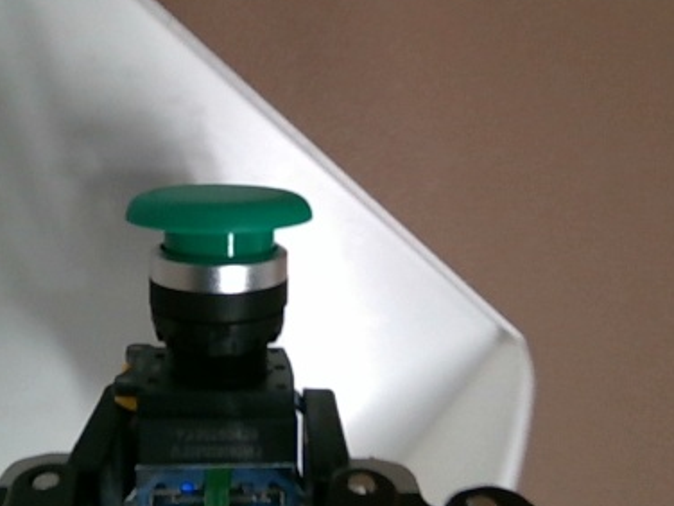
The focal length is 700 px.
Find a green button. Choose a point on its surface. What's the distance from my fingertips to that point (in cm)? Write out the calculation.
Where the fingertips would meet: pixel (224, 429), depth ≈ 16.4 cm
Green button: pixel (216, 223), depth ≈ 13.5 cm
Ahead = object depth - fingertip depth = 13.5 - 16.4 = -2.9 cm
Right of the fingertips ≈ 0.0 cm
Down from the fingertips ≈ -5.1 cm
Distance = √(ahead² + right² + down²) = √((-2.9)² + 0.0² + (-5.1)²) = 5.9 cm
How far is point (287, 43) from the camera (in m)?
0.282
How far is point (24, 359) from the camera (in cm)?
20.7
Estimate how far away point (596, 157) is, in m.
0.308
